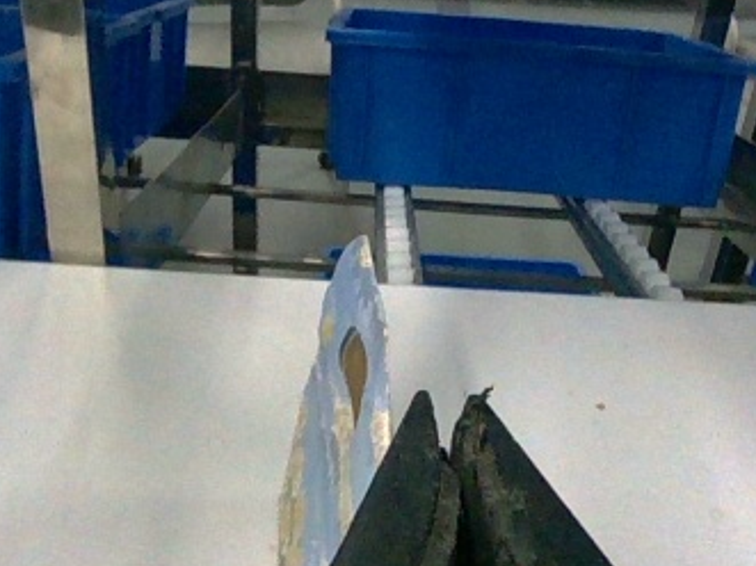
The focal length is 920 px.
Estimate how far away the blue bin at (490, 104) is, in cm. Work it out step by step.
Real span ≈ 42.3 cm
Edges: (330, 93), (733, 122)
Span in the image = √((733 - 330)² + (122 - 93)²) = 404 px
Depth = focal length · real span / span in the image = 920 · 42.3 / 404 = 96.3 cm
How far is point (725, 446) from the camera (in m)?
0.513
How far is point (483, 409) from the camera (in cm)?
9.4
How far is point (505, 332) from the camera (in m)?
0.595
